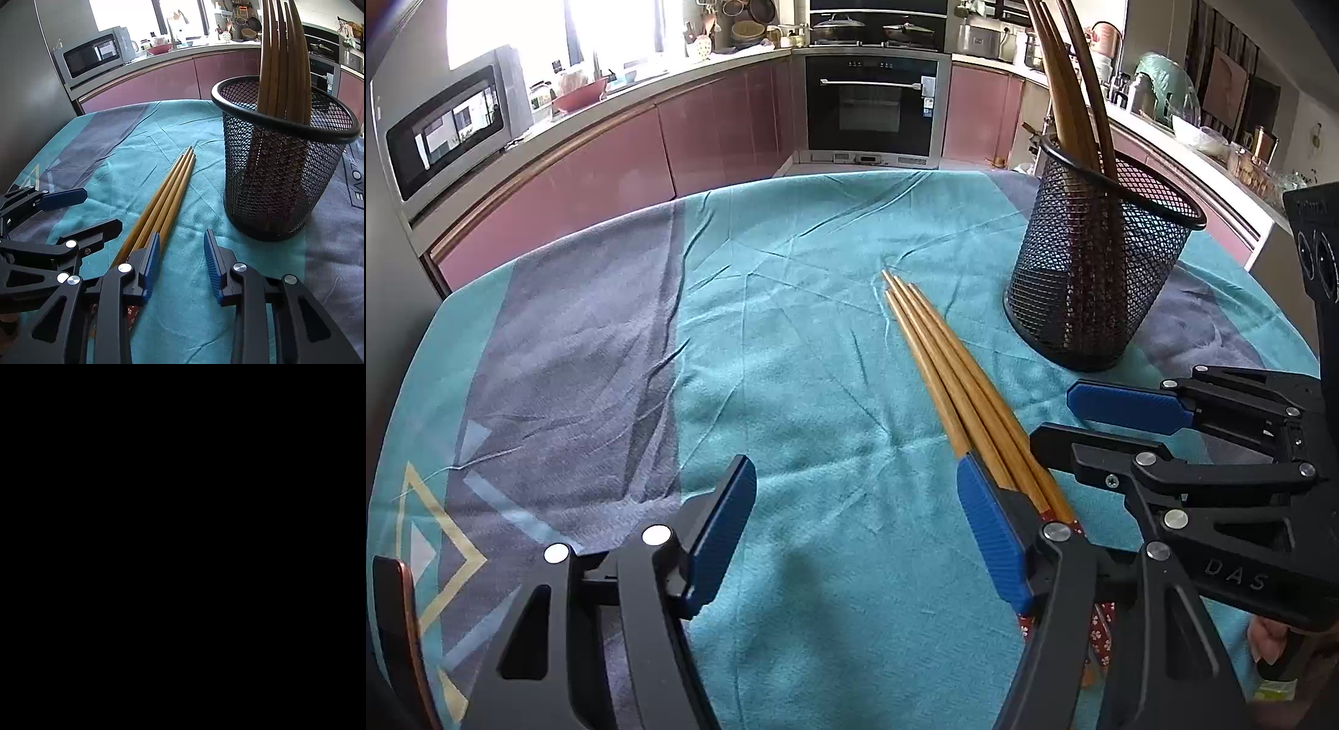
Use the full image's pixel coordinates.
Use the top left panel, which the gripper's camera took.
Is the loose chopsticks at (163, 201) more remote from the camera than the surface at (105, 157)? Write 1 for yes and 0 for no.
0
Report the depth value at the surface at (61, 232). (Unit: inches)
I'd say 6.1 inches.
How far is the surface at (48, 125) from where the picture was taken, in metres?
It's about 0.431 metres away.
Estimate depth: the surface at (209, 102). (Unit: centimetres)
Estimated at 26.6 centimetres.
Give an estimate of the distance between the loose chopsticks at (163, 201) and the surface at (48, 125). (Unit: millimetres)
Roughly 560 millimetres in a straight line.
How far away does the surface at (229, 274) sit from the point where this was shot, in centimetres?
7.2 centimetres.
